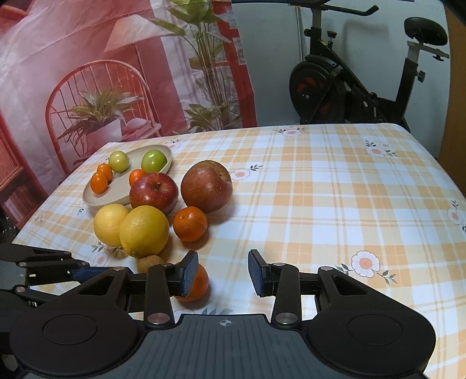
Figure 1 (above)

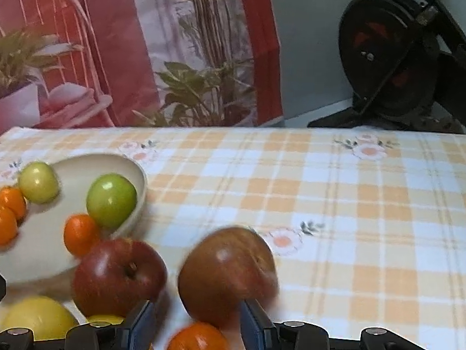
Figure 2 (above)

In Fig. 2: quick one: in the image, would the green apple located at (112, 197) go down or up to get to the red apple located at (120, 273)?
down
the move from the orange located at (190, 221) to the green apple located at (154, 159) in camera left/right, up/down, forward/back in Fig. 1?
left: 8.2 cm / up: 9.4 cm / forward: 12.3 cm
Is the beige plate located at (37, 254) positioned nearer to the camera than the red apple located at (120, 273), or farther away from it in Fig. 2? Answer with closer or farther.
farther
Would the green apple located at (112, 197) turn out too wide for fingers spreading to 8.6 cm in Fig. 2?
nope
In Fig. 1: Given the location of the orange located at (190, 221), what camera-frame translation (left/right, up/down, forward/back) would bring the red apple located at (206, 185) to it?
left: 1.6 cm / down: 4.1 cm / back: 1.5 cm
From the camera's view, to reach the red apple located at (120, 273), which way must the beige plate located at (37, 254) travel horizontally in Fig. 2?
right
